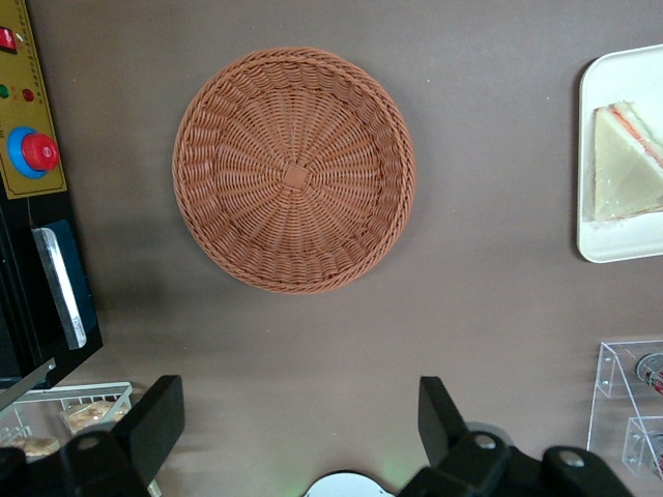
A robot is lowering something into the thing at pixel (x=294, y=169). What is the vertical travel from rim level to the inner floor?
Roughly 44 mm

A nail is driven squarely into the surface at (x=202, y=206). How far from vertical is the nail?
Roughly 51 deg

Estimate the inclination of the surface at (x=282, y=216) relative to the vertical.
Roughly 90 deg

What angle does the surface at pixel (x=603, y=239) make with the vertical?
Roughly 88 deg

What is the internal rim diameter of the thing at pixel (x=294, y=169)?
Roughly 276 mm

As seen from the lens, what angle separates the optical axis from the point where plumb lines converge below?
Roughly 17 deg

